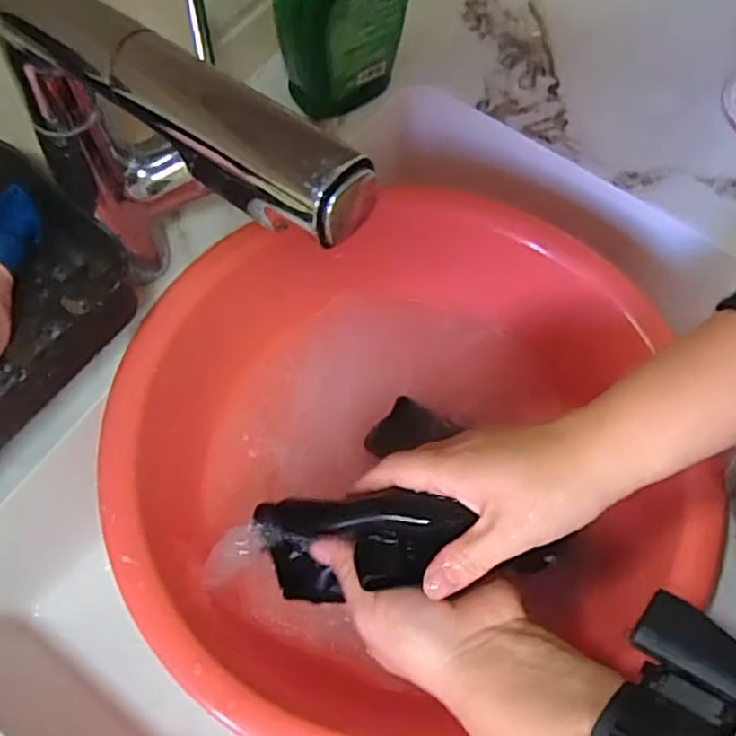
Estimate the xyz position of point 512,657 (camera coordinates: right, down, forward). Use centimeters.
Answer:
(6.6, 13.3, 30.2)

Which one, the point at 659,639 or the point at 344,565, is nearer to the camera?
the point at 659,639

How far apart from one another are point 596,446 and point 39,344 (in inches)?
11.36

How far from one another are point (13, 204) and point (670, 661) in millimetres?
387

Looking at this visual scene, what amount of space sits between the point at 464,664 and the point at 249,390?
0.824 feet

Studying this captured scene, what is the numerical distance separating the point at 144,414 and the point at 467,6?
0.422 meters

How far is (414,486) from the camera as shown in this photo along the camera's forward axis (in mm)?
354

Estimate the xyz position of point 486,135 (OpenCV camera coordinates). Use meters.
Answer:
(0.089, -0.177, 0.529)

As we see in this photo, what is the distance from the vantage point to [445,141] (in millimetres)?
546

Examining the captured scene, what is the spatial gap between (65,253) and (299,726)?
285mm

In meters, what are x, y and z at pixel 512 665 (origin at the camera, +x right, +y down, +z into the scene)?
(0.065, 0.135, 0.299)

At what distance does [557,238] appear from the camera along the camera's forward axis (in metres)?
0.464

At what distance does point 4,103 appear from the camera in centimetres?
35.3

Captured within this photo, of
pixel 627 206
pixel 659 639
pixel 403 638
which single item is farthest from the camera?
pixel 627 206

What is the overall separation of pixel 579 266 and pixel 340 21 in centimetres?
22.2

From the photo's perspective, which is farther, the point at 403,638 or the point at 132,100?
the point at 403,638

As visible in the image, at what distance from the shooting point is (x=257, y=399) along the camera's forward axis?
48.4 centimetres

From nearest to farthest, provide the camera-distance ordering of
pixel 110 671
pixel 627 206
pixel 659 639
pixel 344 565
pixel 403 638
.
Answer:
pixel 659 639, pixel 403 638, pixel 344 565, pixel 110 671, pixel 627 206

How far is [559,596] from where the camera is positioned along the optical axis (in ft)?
1.313

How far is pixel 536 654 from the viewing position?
0.302 meters

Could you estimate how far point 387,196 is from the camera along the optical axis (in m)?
0.478

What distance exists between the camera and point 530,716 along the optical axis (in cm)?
27.9

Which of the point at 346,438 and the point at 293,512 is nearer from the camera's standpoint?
the point at 293,512
